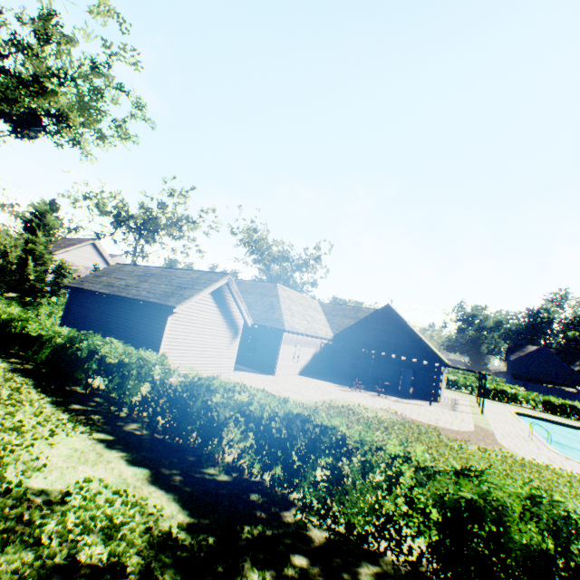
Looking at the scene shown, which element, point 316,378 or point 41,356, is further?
point 316,378

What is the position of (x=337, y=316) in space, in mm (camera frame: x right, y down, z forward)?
(5511, 3097, 33594)

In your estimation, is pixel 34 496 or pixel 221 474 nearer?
pixel 34 496

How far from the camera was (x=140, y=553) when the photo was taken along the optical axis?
150 inches

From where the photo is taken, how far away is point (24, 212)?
74375 mm

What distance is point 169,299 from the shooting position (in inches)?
535

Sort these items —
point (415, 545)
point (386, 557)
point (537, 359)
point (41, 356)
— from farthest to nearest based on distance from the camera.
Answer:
point (537, 359) > point (41, 356) > point (415, 545) > point (386, 557)

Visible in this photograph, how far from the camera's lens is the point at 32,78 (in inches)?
690

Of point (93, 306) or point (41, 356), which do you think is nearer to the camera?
point (41, 356)

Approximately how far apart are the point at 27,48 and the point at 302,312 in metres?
25.9

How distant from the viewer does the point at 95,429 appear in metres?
7.09

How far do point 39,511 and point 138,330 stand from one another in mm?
11138

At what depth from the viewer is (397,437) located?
38.9 feet

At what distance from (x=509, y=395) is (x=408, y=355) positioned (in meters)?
21.2

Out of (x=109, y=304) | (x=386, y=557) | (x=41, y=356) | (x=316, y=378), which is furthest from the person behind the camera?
(x=316, y=378)

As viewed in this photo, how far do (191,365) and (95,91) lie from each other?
22.4 m

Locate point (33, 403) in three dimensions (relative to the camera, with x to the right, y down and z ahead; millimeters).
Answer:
(-6600, 2921, 7449)

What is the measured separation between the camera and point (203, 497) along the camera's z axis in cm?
534

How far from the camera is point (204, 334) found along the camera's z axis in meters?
15.1

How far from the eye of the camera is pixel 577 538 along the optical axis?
11.6ft

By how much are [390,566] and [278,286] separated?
2468 cm

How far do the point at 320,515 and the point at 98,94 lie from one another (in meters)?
29.7

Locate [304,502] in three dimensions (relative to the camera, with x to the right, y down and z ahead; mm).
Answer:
(269, 3824, 5219)
